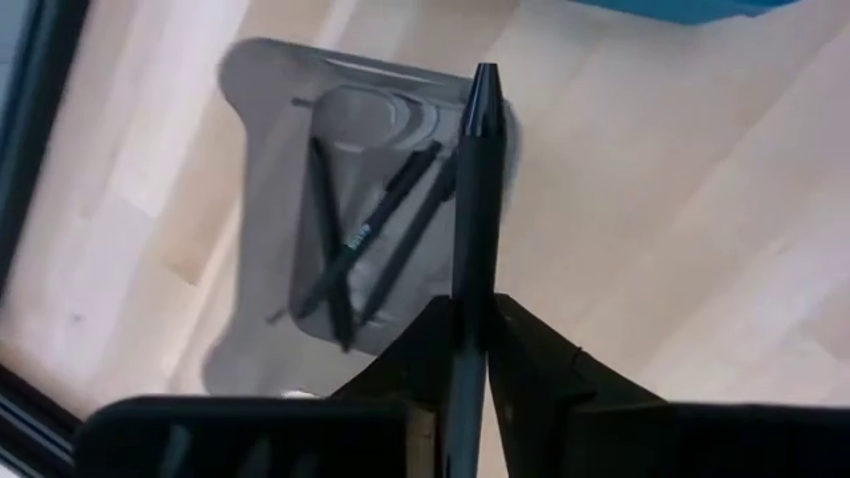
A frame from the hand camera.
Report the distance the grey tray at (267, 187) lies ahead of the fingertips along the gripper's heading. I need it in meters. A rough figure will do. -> 0.15
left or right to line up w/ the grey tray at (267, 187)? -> left
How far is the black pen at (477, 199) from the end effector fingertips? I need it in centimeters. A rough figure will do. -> 3
